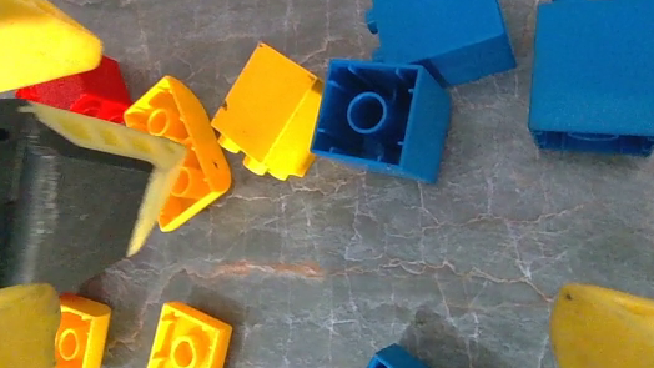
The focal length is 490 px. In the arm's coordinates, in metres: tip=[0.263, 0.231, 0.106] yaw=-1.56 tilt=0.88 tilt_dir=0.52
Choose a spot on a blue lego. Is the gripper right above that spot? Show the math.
Blue lego: at (600, 65)
Spot straight below the gripper: (438, 289)
Gap right in the image ≈ 0.058 m
Gap up in the image ≈ 0.058 m
Image right, in the arm's axes = (cos(yaw), sin(yaw)) = (cos(-1.56), sin(-1.56)) = (0.011, -1.000)
Image up, in the arm's axes = (-sin(yaw), cos(yaw)) = (1.000, 0.011)
Move = gap right × image right + gap up × image up = 0.058 × (0.011, -1.000) + 0.058 × (1.000, 0.011) = (0.059, -0.057) m
Goal = tip + move = (0.263, 0.231) + (0.059, -0.057) = (0.322, 0.174) m
Distance to move = √(0.059² + (-0.057)²) = 0.082 m
Lined up (within 0.02 m)? 0.082 ≥ 0.02, so no
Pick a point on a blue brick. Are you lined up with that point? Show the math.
Blue brick: at (383, 112)
Spot straight below the gripper: (438, 289)
Gap right in the image ≈ 0.000 m
Gap up in the image ≈ 0.052 m
Image right, in the arm's axes = (cos(yaw), sin(yaw)) = (cos(-1.56), sin(-1.56)) = (0.011, -1.000)
Image up, in the arm's axes = (-sin(yaw), cos(yaw)) = (1.000, 0.011)
Move = gap right × image right + gap up × image up = 0.000 × (0.011, -1.000) + 0.052 × (1.000, 0.011) = (0.052, 0.001) m
Goal = tip + move = (0.263, 0.231) + (0.052, 0.001) = (0.315, 0.232) m
Distance to move = √(0.052² + 0.001²) = 0.052 m
Lined up (within 0.02 m)? 0.052 ≥ 0.02, so no
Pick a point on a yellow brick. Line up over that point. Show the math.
Yellow brick: at (265, 119)
Spot straight below the gripper: (438, 289)
Gap right in the image ≈ -0.050 m
Gap up in the image ≈ 0.061 m
Image right, in the arm's axes = (cos(yaw), sin(yaw)) = (cos(-1.56), sin(-1.56)) = (0.011, -1.000)
Image up, in the arm's axes = (-sin(yaw), cos(yaw)) = (1.000, 0.011)
Move = gap right × image right + gap up × image up = -0.050 × (0.011, -1.000) + 0.061 × (1.000, 0.011) = (0.060, 0.051) m
Goal = tip + move = (0.263, 0.231) + (0.060, 0.051) = (0.323, 0.282) m
Distance to move = √(0.060² + 0.051²) = 0.079 m
Lined up before moving (within 0.02 m)? 0.079 ≥ 0.02, so no
